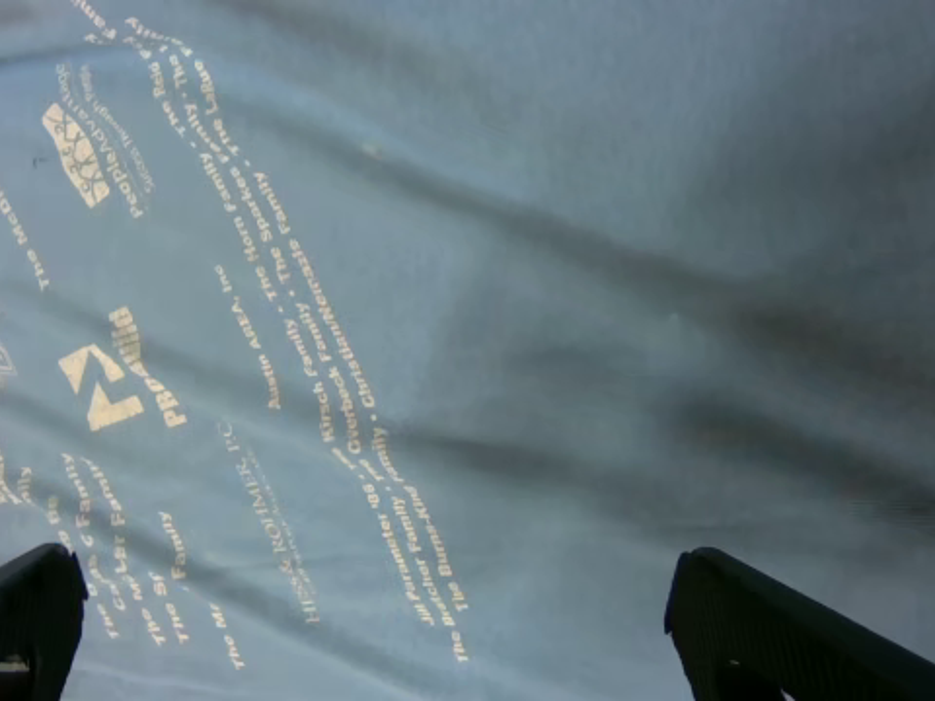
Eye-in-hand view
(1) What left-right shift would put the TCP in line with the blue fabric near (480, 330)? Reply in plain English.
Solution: The lateral offset of the blue fabric near (480, 330) from the gripper fingertips is 0.030 metres to the right.
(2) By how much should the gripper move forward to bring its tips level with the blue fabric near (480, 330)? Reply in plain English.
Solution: The approach depth from the fingertips to the blue fabric near (480, 330) is about 0.098 metres.
